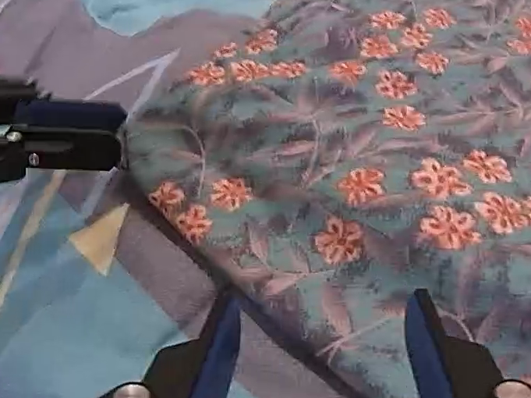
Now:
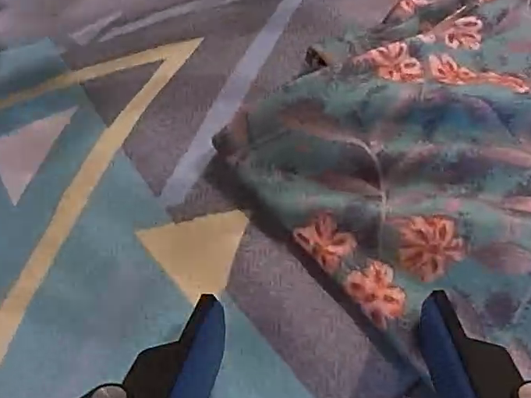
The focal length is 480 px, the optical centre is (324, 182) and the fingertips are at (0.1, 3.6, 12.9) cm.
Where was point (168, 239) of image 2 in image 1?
[84, 234]
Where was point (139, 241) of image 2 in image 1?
[68, 240]
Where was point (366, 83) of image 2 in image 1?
[185, 90]
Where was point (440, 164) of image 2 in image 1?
[233, 131]
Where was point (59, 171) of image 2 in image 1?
[22, 213]
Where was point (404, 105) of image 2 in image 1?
[208, 99]
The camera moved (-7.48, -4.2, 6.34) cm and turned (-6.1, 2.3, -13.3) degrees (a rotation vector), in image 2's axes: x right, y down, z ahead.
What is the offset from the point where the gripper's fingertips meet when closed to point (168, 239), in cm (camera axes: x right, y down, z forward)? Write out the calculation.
In image 1: (84, 234)
Lens distortion: large, but it has little effect on this depth
With the camera's turn undone = (84, 234) rotated by (6.1, -2.3, 13.3) degrees = (60, 124)
Shift in y = 124 - 239 = -115 px
Pixels from centre = 124 - 182 = -58 px
Depth = (focal length · move down - pixels from centre · move ahead) / shift = (480 · (-4.2) - (-58) · 6.34) / (-115) = (-2016 - (-367.72)) / (-115) = -1648.28 / (-115) = 14.3 cm
Right of the camera ≈ -4.9 cm
Down from the camera ≈ 1.7 cm
Offset = (right, down, depth) - fingertips = (-4.9, 1.7, 14.3) - (0.1, 3.6, 12.9) = (-5.0, -1.9, 1.4) cm
Between the fingers? no
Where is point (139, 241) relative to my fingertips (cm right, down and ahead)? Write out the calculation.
In image 1: (68, 240)
Lens distortion: large, but it has little effect on this depth
With the camera's turn undone = (68, 240) rotated by (6.1, -2.3, 13.3) degrees = (42, 126)
Shift in y = 126 - 241 = -115 px
Pixels from centre = 126 - 182 = -56 px
Depth = (focal length · move down - pixels from centre · move ahead) / shift = (480 · (-4.2) - (-56) · 6.34) / (-115) = (-2016 - (-355.04)) / (-115) = -1660.96 / (-115) = 14.4 cm
Right of the camera ≈ -5.9 cm
Down from the camera ≈ 1.9 cm
Offset = (right, down, depth) - fingertips = (-5.9, 1.9, 14.4) - (0.1, 3.6, 12.9) = (-6.0, -1.7, 1.5) cm
Between the fingers? no
